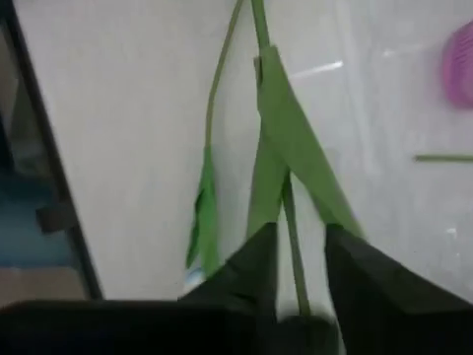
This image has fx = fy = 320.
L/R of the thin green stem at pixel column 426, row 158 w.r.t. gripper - Right
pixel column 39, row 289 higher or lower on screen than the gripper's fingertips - Lower
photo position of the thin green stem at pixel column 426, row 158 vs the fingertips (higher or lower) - Higher
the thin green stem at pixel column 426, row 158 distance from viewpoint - 10.5 inches
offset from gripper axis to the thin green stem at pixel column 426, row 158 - 4.6 inches right, 0.9 inches down
